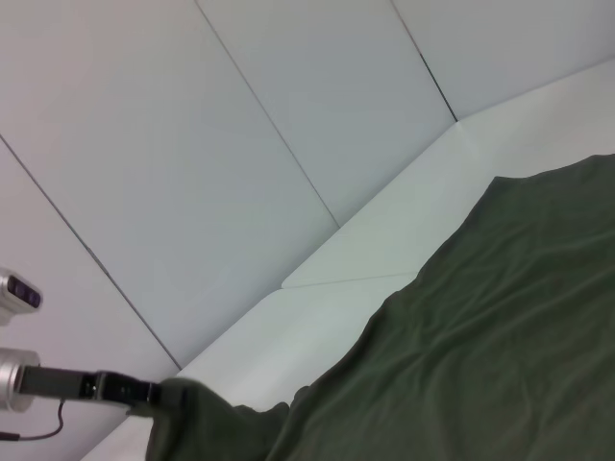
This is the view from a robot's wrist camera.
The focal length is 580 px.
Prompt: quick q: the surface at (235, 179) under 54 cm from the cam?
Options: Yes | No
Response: No

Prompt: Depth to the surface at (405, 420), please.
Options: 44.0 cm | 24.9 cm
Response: 44.0 cm

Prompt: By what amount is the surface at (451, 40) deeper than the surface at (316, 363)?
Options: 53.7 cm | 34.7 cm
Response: 53.7 cm

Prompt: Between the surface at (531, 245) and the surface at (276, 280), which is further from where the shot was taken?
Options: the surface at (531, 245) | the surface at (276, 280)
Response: the surface at (276, 280)

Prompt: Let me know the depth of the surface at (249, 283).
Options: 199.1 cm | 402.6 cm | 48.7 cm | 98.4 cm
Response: 98.4 cm

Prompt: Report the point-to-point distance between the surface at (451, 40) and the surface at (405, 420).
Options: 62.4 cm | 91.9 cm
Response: 91.9 cm

